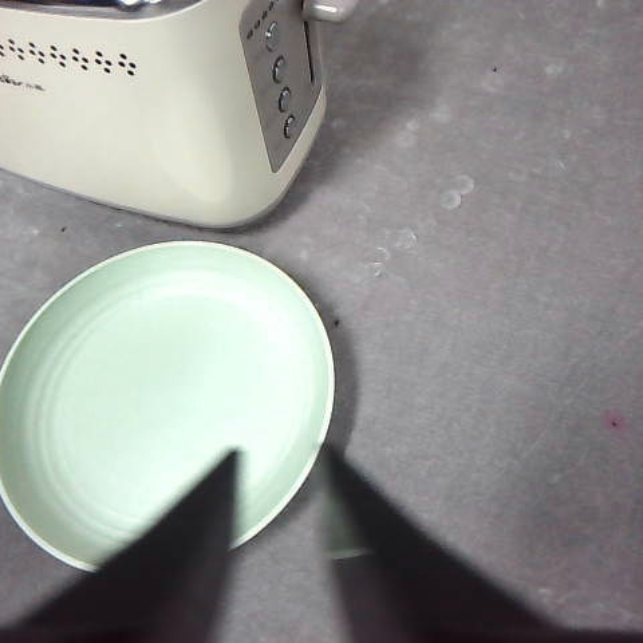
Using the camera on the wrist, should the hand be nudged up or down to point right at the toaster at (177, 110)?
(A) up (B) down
A

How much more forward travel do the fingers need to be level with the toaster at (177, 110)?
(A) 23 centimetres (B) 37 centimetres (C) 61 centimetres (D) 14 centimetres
A

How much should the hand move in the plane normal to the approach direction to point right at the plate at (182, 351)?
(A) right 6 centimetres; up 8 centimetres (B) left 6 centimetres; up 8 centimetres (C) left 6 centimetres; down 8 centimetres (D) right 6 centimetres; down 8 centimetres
C

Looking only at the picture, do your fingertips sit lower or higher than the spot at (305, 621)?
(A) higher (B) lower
A

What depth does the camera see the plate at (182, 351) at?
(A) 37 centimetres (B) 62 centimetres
A

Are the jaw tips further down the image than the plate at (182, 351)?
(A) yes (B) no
A

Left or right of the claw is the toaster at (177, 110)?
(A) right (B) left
B

